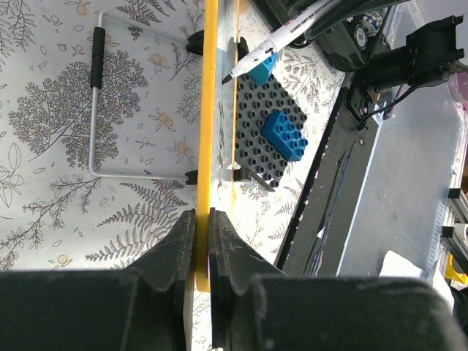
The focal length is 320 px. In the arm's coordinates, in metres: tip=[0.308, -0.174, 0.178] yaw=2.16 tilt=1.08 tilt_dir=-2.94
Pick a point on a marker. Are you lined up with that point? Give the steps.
Marker: pixel (294, 28)
Spot straight below the gripper: (101, 211)
Error right in the image ≈ 0.047 m
Error up in the image ≈ 0.103 m
Image right, in the arm's axes = (cos(yaw), sin(yaw)) = (cos(2.16), sin(2.16)) = (-0.556, 0.831)
Image up, in the arm's axes = (-sin(yaw), cos(yaw)) = (-0.831, -0.556)
Move = error right × image right + error up × image up = 0.047 × (-0.556, 0.831) + 0.103 × (-0.831, -0.556) = (-0.112, -0.018) m
New position = tip + move = (0.308, -0.174) + (-0.112, -0.018) = (0.196, -0.192) m
Length of the move = √((-0.112)² + (-0.018)²) = 0.113 m
Lined up (within 0.02 m)? 0.113 ≥ 0.02, so no
